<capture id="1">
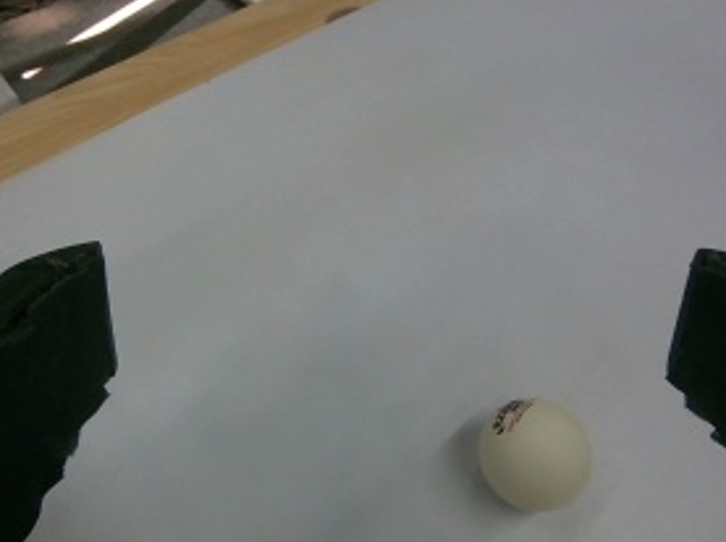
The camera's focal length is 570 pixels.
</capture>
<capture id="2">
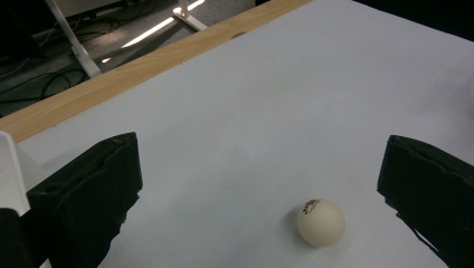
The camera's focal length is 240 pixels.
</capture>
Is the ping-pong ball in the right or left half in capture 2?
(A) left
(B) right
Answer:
B
